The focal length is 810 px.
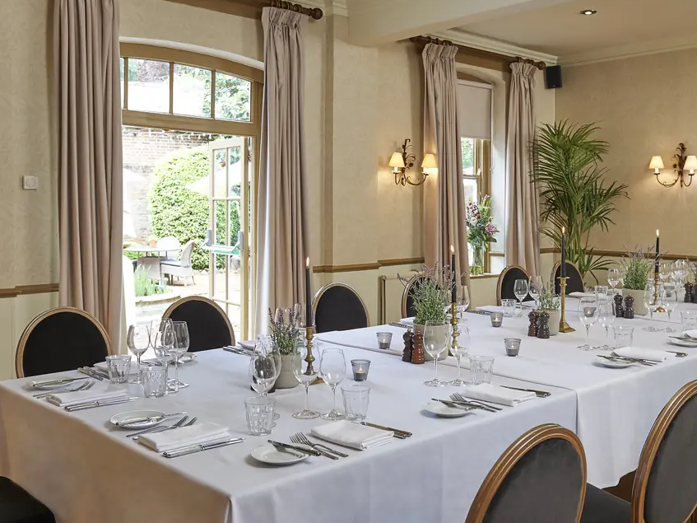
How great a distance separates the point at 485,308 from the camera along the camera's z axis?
4636mm

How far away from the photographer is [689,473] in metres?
2.02

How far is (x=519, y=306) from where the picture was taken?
4469mm

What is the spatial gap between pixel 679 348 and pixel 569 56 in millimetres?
5786

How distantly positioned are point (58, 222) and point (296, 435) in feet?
11.4

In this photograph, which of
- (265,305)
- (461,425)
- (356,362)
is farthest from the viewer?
(265,305)

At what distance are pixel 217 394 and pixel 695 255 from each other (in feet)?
20.6

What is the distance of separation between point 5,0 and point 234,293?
264 cm

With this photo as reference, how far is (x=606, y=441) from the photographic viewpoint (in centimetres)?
265

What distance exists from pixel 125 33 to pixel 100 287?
1665mm

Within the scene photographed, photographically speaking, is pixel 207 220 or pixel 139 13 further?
pixel 207 220

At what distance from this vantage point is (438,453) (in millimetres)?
2098

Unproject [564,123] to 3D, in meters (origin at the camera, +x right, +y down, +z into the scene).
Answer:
(2.28, -1.45, 8.49)

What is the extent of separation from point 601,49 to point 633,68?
38 centimetres

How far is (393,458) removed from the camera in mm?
1985

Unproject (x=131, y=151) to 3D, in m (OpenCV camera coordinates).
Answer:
(-1.66, -0.84, 6.41)

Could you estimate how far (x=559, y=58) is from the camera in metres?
8.53

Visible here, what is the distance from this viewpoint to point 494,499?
61.2 inches

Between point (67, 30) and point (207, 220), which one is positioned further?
point (207, 220)

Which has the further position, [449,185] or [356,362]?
[449,185]

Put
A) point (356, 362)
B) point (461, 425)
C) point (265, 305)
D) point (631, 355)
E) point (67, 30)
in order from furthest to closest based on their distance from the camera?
point (265, 305) → point (67, 30) → point (631, 355) → point (356, 362) → point (461, 425)

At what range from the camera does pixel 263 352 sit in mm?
2459

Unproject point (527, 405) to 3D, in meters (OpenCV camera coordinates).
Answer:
(0.53, 0.43, 2.39)
